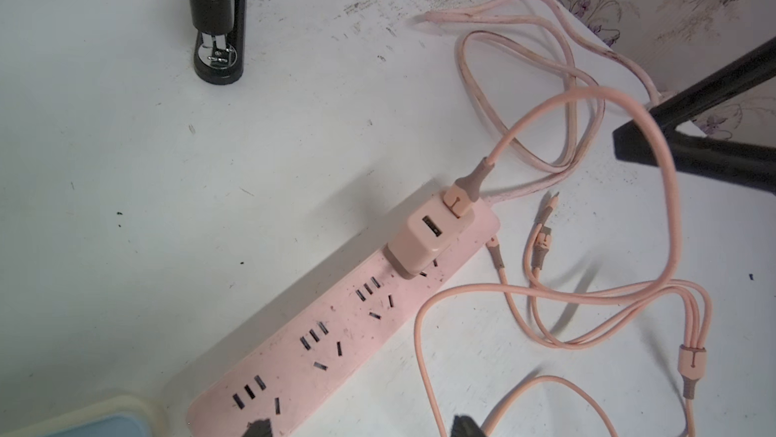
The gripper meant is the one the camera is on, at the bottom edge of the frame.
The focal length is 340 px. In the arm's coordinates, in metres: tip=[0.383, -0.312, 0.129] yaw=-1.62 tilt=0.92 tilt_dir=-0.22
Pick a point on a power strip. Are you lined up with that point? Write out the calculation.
Power strip: at (307, 359)
Going straight down, the gripper lands at: (323, 422)
Gap right in the picture ≈ -0.014 m
Gap up in the picture ≈ 0.030 m
Picture right, in the arm's axes = (cos(yaw), sin(yaw)) = (cos(-1.62), sin(-1.62)) = (-0.049, -0.999)
Picture up, in the arm's axes = (-sin(yaw), cos(yaw)) = (0.999, -0.049)
Move = gap right × picture right + gap up × picture up = -0.014 × (-0.049, -0.999) + 0.030 × (0.999, -0.049) = (0.031, 0.013) m
Goal = tip + move = (0.383, -0.312) + (0.031, 0.013) = (0.414, -0.299) m
Length of the move = √(0.031² + 0.013²) = 0.034 m
Lined up (within 0.02 m)? 0.034 ≥ 0.02, so no
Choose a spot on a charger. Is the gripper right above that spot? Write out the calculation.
Charger: at (430, 240)
Going straight down, the gripper lands at: (323, 422)
Gap right in the picture ≈ 0.045 m
Gap up in the picture ≈ 0.082 m
Picture right, in the arm's axes = (cos(yaw), sin(yaw)) = (cos(-1.62), sin(-1.62)) = (-0.049, -0.999)
Picture up, in the arm's axes = (-sin(yaw), cos(yaw)) = (0.999, -0.049)
Move = gap right × picture right + gap up × picture up = 0.045 × (-0.049, -0.999) + 0.082 × (0.999, -0.049) = (0.080, -0.049) m
Goal = tip + move = (0.383, -0.312) + (0.080, -0.049) = (0.463, -0.361) m
Length of the move = √(0.080² + (-0.049)²) = 0.094 m
Lined up (within 0.02 m)? 0.094 ≥ 0.02, so no
